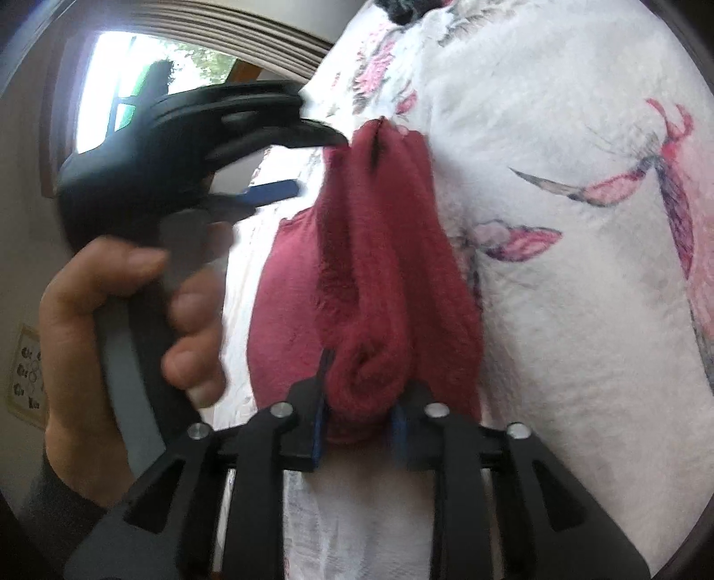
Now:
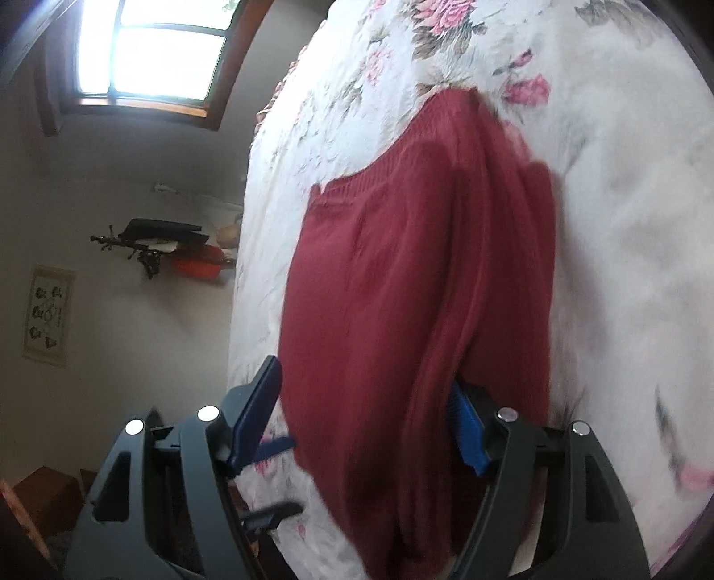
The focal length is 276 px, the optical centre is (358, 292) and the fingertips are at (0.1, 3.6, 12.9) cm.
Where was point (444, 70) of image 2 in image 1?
[369, 116]
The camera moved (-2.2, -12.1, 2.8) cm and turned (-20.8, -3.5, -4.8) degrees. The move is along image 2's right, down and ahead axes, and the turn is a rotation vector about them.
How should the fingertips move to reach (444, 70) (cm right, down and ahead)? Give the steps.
Match in image 1: (369, 116)
Lens distortion: too large to triangulate
Estimated depth ≈ 17.4 cm
Right of the camera ≈ 7.6 cm
Down from the camera ≈ -19.6 cm
From the fingertips = (right, down, depth) - fingertips = (7.6, -19.6, 17.4) - (0.1, 3.6, 12.9) = (7.5, -23.2, 4.5) cm
Would closing now pinch that exact spot? no
